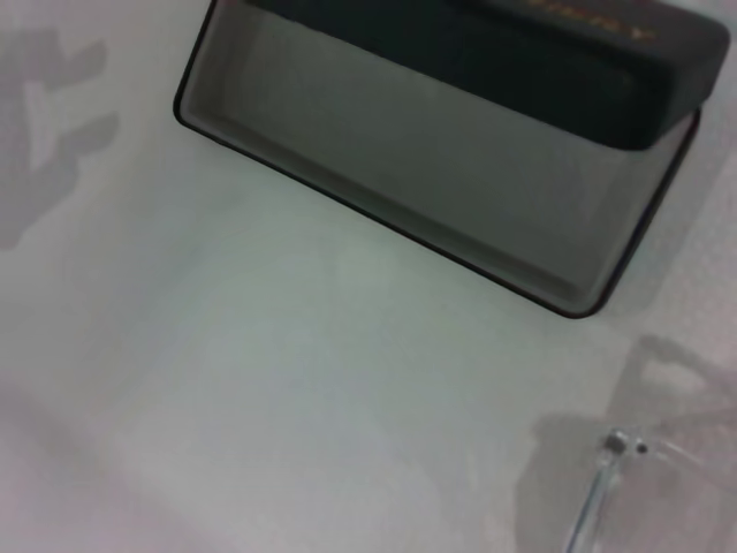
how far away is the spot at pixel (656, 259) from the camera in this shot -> Approximately 0.190 metres.
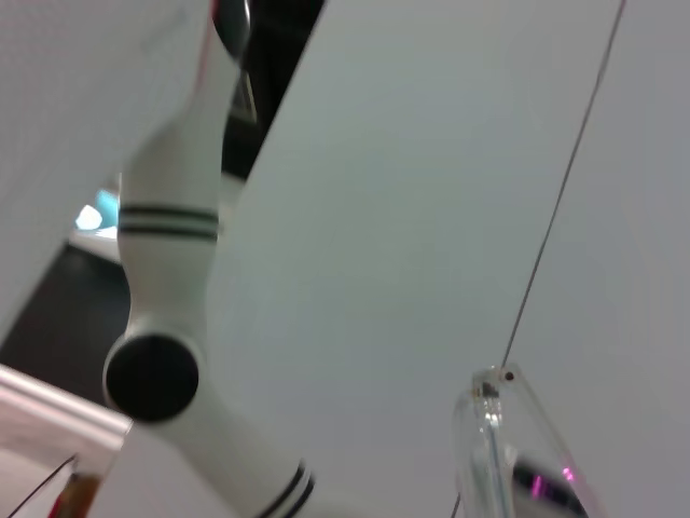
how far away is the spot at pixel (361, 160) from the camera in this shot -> Approximately 0.869 metres.
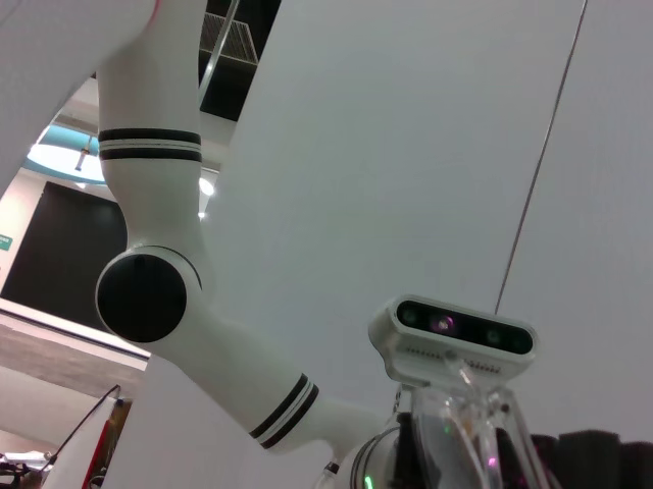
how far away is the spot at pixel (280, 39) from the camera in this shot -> Approximately 0.856 metres.
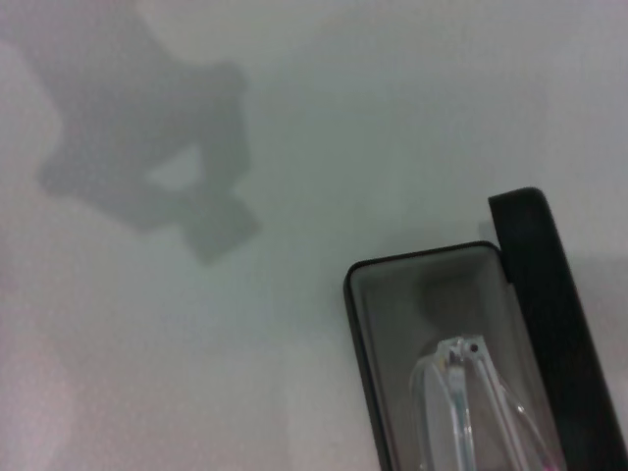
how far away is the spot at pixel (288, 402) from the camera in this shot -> Approximately 0.227 metres.
